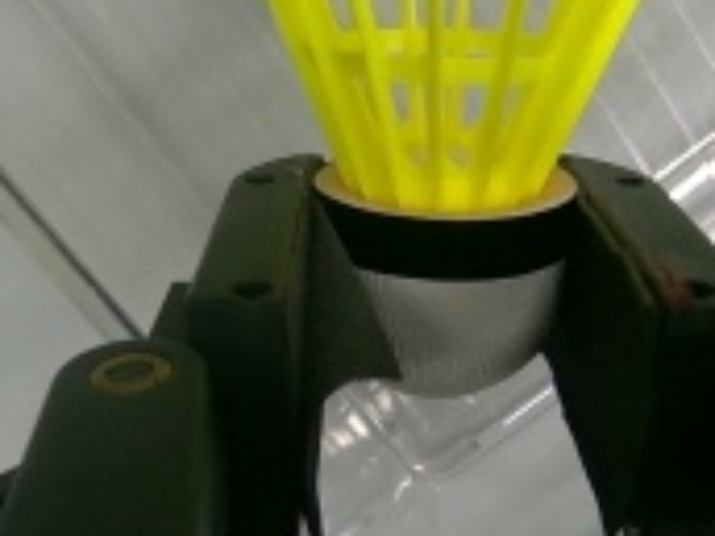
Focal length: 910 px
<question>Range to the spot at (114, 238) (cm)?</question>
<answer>Roughly 16.8 cm</answer>
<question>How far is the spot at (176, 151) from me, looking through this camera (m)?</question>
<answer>Roughly 0.165 m</answer>
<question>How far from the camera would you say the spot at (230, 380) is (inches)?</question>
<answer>Roughly 3.2 in</answer>
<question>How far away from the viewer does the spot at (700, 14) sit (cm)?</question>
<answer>Roughly 16.5 cm</answer>
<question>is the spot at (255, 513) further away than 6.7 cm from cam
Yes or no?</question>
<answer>Yes</answer>
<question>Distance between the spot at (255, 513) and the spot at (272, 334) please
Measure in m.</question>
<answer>Roughly 0.018 m</answer>
